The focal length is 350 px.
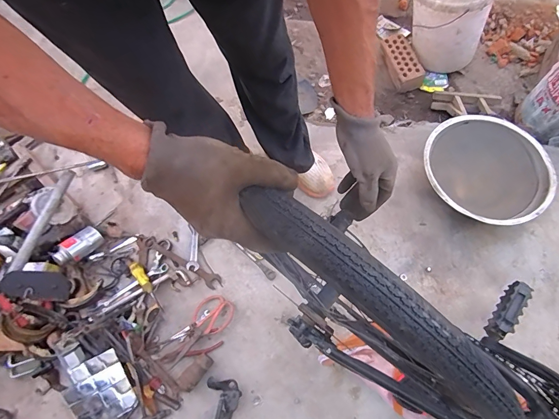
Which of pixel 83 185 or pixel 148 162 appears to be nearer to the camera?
pixel 148 162

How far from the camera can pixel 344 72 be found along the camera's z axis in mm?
422

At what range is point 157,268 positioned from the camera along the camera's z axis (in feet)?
3.437

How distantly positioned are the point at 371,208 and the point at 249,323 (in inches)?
24.22

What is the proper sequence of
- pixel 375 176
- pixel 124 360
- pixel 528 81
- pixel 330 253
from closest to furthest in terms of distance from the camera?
pixel 330 253 < pixel 375 176 < pixel 124 360 < pixel 528 81

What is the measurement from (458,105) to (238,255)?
99.6 cm

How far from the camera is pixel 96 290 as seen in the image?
1.053m

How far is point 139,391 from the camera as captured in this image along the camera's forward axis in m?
0.915

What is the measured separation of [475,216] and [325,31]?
0.697 meters

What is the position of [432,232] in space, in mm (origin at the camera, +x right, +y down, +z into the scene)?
(460, 68, 990)

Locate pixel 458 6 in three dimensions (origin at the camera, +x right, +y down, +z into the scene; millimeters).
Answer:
(603, -682, 1095)

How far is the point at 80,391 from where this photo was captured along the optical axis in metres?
0.875

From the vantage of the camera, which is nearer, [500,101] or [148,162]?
[148,162]

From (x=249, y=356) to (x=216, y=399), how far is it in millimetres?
121

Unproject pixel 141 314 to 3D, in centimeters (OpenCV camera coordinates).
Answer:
(-34.9, 27.5, 97.7)

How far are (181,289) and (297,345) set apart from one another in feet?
1.177

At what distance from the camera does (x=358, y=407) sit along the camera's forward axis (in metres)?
0.837

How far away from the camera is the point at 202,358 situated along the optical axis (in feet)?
3.010

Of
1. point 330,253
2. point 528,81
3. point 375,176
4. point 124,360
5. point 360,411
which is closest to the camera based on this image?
point 330,253

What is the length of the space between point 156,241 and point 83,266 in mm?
199

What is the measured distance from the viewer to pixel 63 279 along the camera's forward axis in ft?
3.328

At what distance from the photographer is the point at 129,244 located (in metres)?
1.097

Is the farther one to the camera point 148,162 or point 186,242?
point 186,242
